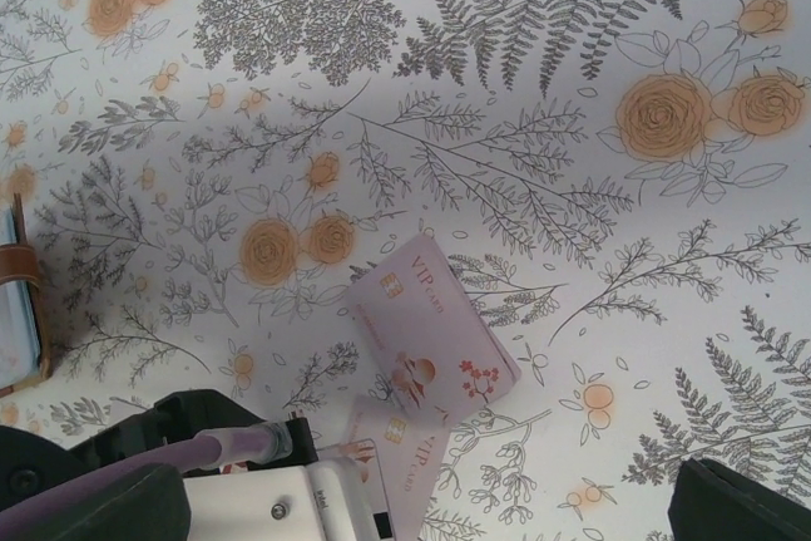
The sideways direction that takes the gripper away from the brown card holder seen at (9, 260) is right.
The brown card holder seen at (9, 260), when compared with the pinkish card seen at (453, 370) in the photo, sits on the left.
The vertical direction in the picture that takes the pinkish card seen at (453, 370) to the brown card holder seen at (9, 260) is up.
